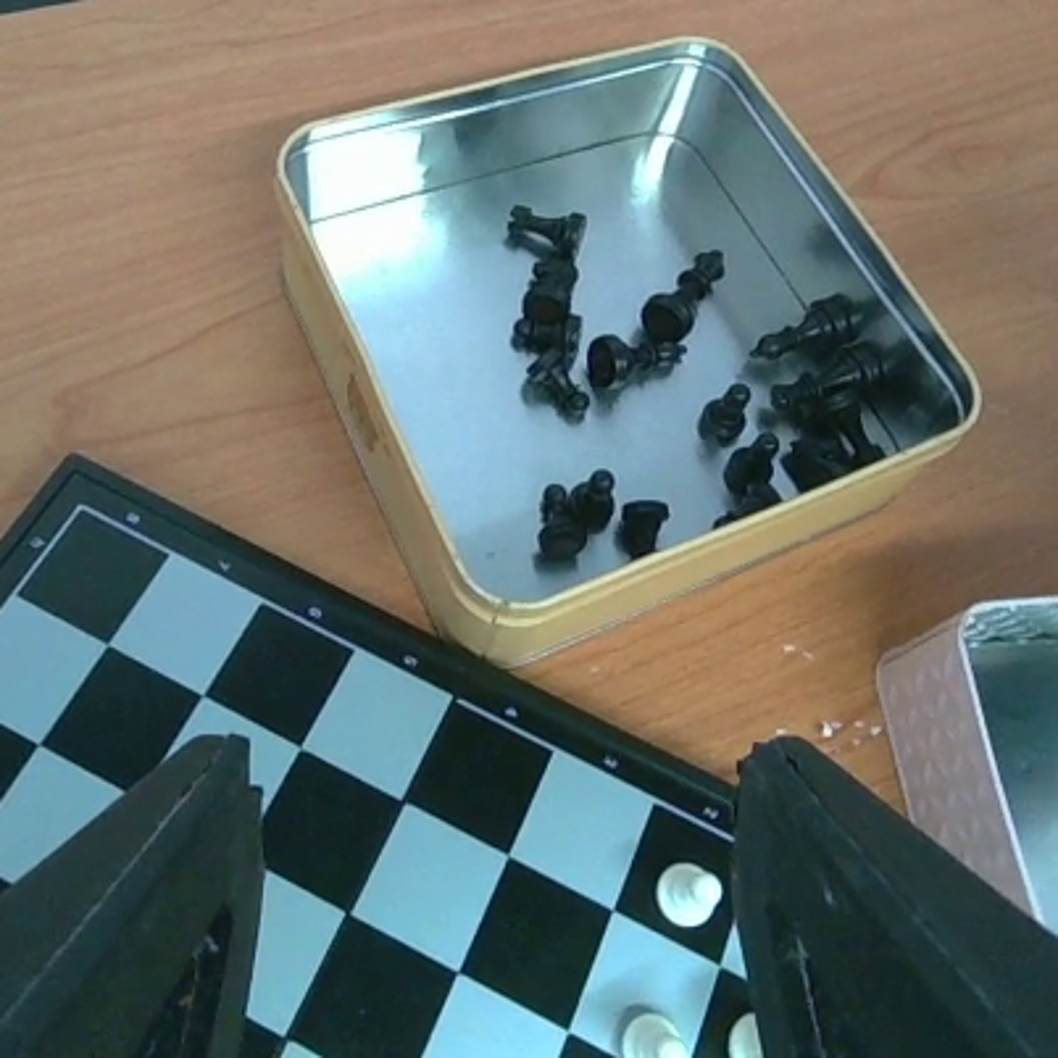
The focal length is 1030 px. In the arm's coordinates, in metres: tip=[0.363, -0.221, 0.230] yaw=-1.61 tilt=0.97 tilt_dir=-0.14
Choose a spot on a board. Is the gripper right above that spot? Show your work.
Board: at (469, 840)
Where the gripper would land: (393, 947)
Offset right in the image ≈ 0.020 m
Offset up in the image ≈ 0.026 m
Image right, in the arm's axes = (cos(yaw), sin(yaw)) = (cos(-1.61), sin(-1.61)) = (-0.039, -0.999)
Image up, in the arm's axes = (-sin(yaw), cos(yaw)) = (0.999, -0.039)
Move = offset right · image right + offset up · image up = 0.020 · (-0.039, -0.999) + 0.026 · (0.999, -0.039) = (0.025, -0.021) m
Target = tip + move = (0.363, -0.221) + (0.025, -0.021) = (0.388, -0.242) m
Length of the move = √(0.025² + (-0.021)²) = 0.033 m
Lined up (within 0.02 m)? 0.033 ≥ 0.02, so no
